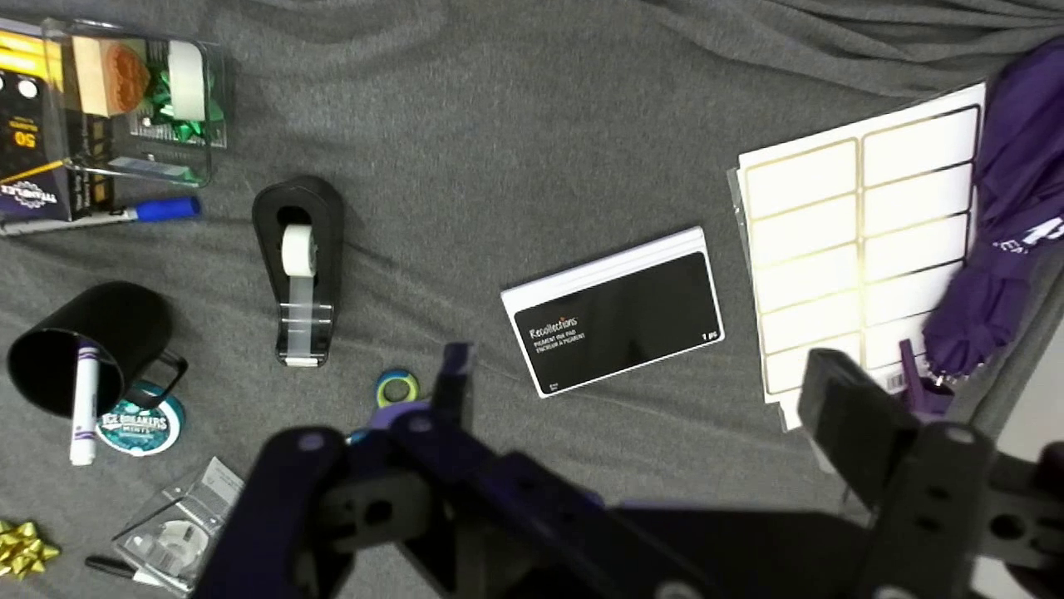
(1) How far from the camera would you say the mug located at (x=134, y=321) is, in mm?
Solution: The camera is 505 millimeters from the mug located at (x=134, y=321).
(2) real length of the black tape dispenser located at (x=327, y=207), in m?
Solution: Somewhere around 0.159 meters.
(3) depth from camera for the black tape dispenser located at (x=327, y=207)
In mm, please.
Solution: Its depth is about 487 millimeters.
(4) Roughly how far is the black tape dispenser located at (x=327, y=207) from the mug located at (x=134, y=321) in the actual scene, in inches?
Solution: It's about 7.5 inches.
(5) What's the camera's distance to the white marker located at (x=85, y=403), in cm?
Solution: It's about 47.4 centimeters away.
